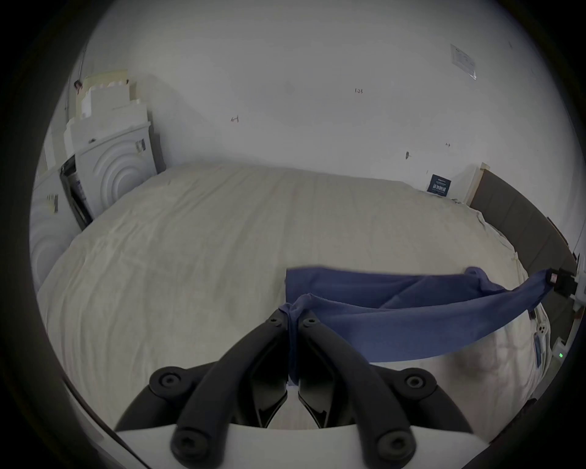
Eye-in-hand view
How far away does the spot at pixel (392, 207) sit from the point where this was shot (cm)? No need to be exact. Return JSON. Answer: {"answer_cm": 58}
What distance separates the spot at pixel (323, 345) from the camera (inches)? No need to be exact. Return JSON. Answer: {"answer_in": 3}
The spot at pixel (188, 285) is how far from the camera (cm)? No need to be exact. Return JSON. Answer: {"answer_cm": 28}
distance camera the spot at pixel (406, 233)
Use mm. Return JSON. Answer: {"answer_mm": 454}
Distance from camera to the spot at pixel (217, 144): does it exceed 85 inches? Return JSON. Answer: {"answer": false}
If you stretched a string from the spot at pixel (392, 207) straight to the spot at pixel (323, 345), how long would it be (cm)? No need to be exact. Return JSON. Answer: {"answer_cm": 64}
